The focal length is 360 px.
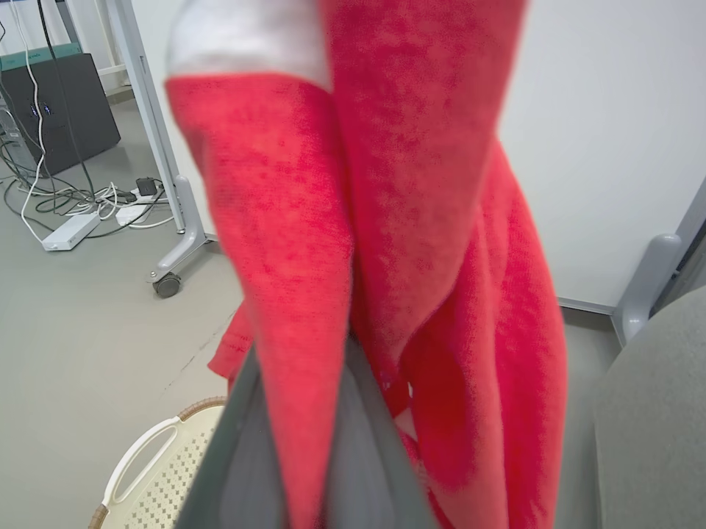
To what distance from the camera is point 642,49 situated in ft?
1.532

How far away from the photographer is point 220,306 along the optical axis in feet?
2.627

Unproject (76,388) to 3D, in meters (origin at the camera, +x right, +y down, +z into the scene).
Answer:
(-0.527, 0.239, 0.619)

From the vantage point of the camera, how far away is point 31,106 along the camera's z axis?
1.306 meters

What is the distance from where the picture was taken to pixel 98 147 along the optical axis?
175.5 centimetres

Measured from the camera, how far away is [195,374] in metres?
0.650

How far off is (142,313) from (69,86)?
1510mm

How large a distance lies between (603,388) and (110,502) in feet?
1.924

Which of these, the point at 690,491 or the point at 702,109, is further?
the point at 702,109

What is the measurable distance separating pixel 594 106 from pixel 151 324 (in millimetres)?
887

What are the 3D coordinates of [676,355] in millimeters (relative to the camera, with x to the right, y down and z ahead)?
(297, 84, 353)

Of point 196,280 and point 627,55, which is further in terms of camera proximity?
point 196,280

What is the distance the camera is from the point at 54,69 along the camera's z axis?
1.395 metres

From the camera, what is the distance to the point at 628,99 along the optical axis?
0.503 metres

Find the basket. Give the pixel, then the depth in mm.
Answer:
(157, 469), 404 mm

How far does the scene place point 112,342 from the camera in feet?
2.330

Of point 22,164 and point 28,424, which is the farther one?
point 22,164

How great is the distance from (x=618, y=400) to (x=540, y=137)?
36.8 centimetres
